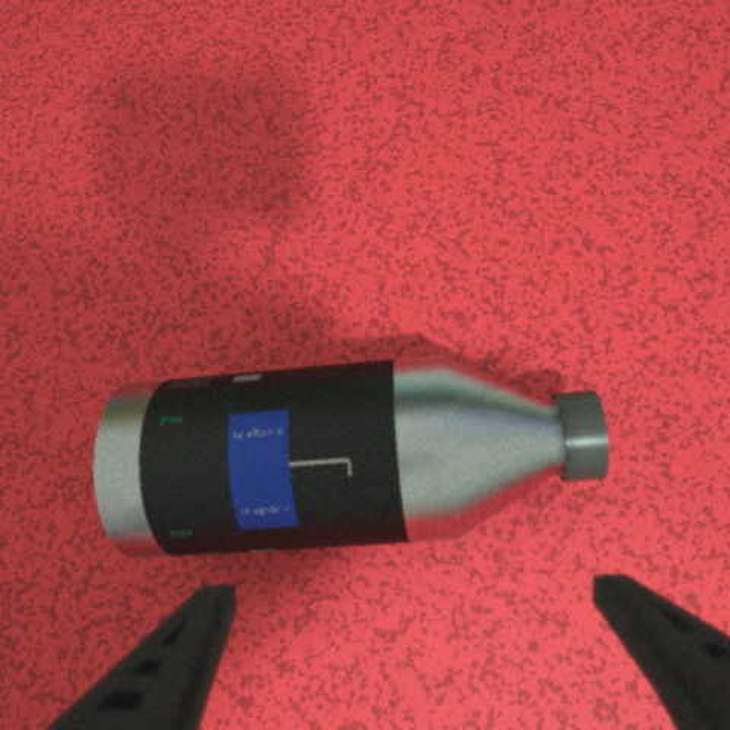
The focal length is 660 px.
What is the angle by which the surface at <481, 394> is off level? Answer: 38 degrees
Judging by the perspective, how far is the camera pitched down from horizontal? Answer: 68 degrees
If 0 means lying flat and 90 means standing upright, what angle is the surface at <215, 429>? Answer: 7 degrees
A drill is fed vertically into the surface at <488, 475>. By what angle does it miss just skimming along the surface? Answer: 44 degrees
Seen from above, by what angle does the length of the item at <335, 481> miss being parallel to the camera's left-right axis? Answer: 3 degrees
